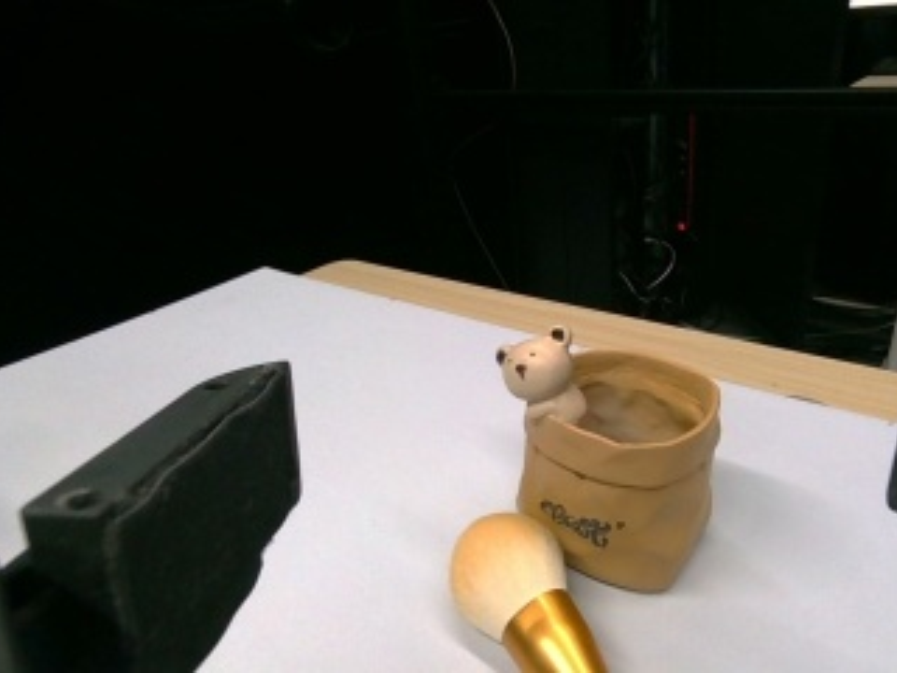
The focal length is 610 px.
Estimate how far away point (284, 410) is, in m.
0.085
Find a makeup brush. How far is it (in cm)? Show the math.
Location: (508, 593)
Edges: (469, 622), (563, 586)
Span in pixels = √((563 - 469)² + (622 - 586)²) = 101 px
True span ≈ 3.9 cm
Depth = focal length × true span / span in pixels = 610 × 3.9 / 101 = 23.6 cm
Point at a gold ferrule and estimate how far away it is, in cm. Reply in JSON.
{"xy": [550, 643], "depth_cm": 20.9}
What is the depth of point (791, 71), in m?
1.228
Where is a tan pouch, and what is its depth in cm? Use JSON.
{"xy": [618, 469], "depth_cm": 22.1}
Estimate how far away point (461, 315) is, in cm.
50.9
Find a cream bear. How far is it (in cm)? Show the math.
Location: (533, 360)
Edges: (532, 339), (548, 413)
Span in pixels = √((548 - 532)² + (413 - 339)²) = 76 px
True span ≈ 2.9 cm
Depth = focal length × true span / span in pixels = 610 × 2.9 / 76 = 23.3 cm
